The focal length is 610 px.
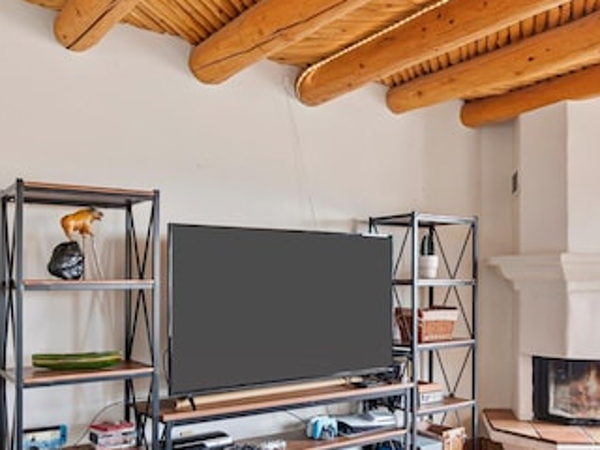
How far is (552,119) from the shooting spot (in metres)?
4.05

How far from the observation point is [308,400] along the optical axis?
10.1ft

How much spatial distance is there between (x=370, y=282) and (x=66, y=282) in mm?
1718

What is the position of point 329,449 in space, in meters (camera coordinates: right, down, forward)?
(0.16, 1.19, 3.12)

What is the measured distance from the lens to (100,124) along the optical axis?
307 centimetres

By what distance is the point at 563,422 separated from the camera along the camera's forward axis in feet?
12.5

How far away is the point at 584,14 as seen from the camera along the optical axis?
9.97 ft

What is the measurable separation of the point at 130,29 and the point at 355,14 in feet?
3.72

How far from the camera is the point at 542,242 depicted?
13.1ft

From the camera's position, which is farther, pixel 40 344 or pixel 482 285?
pixel 482 285

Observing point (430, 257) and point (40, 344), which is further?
point (430, 257)

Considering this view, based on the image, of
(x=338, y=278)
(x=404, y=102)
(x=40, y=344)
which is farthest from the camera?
(x=404, y=102)

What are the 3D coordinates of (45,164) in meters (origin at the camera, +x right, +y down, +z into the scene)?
(-1.17, -0.27, 2.90)

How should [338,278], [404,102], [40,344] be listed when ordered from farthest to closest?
[404,102], [338,278], [40,344]

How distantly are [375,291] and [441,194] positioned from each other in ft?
3.72

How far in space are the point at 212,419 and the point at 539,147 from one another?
9.20ft

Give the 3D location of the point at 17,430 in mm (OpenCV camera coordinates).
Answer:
(-1085, 795, 2304)

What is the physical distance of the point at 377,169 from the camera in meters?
4.07

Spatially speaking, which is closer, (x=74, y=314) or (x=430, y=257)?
(x=74, y=314)

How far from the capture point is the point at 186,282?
9.42 feet

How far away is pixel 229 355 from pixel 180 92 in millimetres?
1413

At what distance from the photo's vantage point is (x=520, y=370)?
404 cm

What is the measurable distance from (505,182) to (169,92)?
2466 mm
